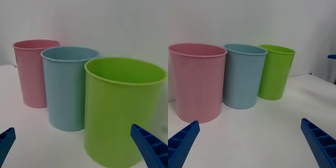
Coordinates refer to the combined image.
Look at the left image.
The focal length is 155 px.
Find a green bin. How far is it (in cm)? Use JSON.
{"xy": [123, 113], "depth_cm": 28.5}
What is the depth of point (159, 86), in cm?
26.8
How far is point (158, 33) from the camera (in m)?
0.344
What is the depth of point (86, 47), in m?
0.506
